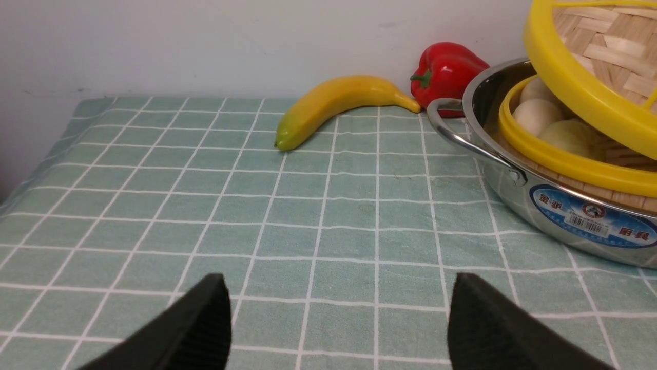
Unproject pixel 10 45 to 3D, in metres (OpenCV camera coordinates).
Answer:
(-0.378, -0.172, 0.548)

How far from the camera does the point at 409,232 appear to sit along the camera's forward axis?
366 mm

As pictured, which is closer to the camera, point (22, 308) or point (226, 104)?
point (22, 308)

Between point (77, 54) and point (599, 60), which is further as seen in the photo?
point (77, 54)

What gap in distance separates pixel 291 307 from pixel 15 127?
1.728ft

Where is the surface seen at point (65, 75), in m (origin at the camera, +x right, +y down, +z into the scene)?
(-0.323, -0.141, 0.568)

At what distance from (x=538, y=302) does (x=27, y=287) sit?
13.73 inches

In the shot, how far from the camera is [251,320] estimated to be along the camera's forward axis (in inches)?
11.75

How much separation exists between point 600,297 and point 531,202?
7.6cm

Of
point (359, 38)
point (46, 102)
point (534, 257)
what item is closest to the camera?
point (534, 257)

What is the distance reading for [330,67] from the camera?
54.5cm

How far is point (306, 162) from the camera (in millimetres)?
450

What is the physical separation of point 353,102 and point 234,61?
15.0cm

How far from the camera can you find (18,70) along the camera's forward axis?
1.861ft

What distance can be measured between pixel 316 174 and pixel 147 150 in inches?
7.05

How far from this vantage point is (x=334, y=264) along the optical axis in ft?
1.111

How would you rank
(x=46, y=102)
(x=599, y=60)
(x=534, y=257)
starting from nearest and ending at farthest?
1. (x=599, y=60)
2. (x=534, y=257)
3. (x=46, y=102)

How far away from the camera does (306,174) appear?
1.424 feet

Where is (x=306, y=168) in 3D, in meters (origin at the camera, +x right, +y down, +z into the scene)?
(-0.023, -0.021, 0.442)

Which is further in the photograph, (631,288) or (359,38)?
(359,38)

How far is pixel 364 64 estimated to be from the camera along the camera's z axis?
541mm

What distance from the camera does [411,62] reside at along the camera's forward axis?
1.762 ft

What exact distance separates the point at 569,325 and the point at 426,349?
0.309 ft
